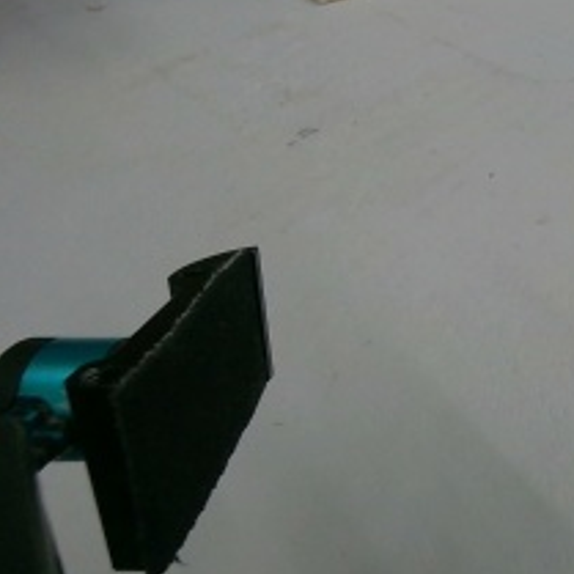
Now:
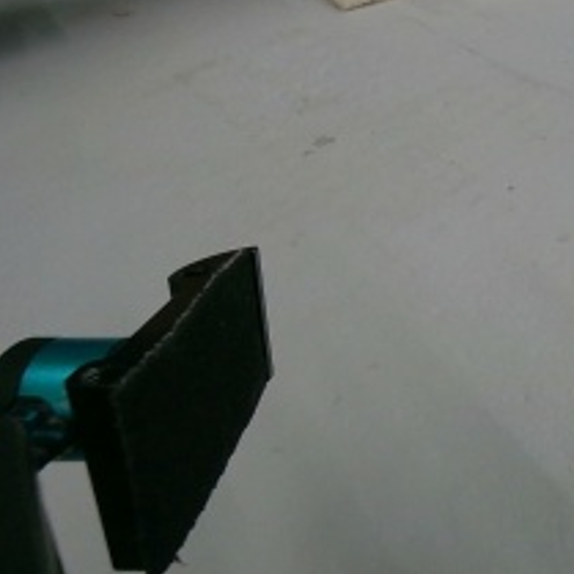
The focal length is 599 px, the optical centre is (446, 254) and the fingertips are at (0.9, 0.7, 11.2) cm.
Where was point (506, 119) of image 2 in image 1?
[484, 109]
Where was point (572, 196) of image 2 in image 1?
[549, 181]
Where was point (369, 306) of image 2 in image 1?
[359, 290]
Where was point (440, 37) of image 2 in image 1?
[416, 29]
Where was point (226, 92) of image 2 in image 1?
[207, 85]
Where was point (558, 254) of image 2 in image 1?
[538, 235]
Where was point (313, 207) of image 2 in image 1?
[300, 196]
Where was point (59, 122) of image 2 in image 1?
[39, 116]
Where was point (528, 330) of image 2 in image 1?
[512, 310]
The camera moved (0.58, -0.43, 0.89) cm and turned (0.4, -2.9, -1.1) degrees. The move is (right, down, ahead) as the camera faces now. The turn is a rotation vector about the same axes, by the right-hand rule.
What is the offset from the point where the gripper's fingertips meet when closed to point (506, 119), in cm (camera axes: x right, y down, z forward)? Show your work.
In image 1: (484, 109)
Lens distortion: small
With the camera's turn undone = (484, 109) rotated by (-0.4, 2.9, 1.1) degrees = (517, 114)
Parallax in x = 517 - 506 = 11 px
Pixels from centre = 517 - 446 = 71 px
Depth = (focal length · move right - pixels from centre · move ahead) / parallax = (599 · 0.58 - 71 · 0.89) / 11 = (347.42 - 63.19) / 11 = 284.23 / 11 = 25.8 cm
Right of the camera = (x - centre x) · depth / focal length = (506 - 446) · 25.8 / 599 = 2.6 cm
Down from the camera = (y - centre y) · depth / focal length = (119 - 254) · 25.8 / 599 = -5.8 cm
Offset = (right, down, depth) - fingertips = (2.6, -5.8, 25.8) - (0.9, 0.7, 11.2) = (1.7, -6.5, 14.6) cm
Would the fingertips close on that exact spot? no
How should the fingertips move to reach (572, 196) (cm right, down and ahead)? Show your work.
In image 1: (549, 181)
Lens distortion: small, but the parallax is too slight for a reliable depth
Estimated depth ≈ 22.5 cm
Right of the camera = (x - centre x) · depth / focal length = (572 - 446) · 22.5 / 599 = 4.7 cm
Down from the camera = (y - centre y) · depth / focal length = (196 - 254) · 22.5 / 599 = -2.2 cm
Offset = (right, down, depth) - fingertips = (4.7, -2.2, 22.5) - (0.9, 0.7, 11.2) = (3.8, -2.9, 11.3) cm
Would the fingertips close on that exact spot? no
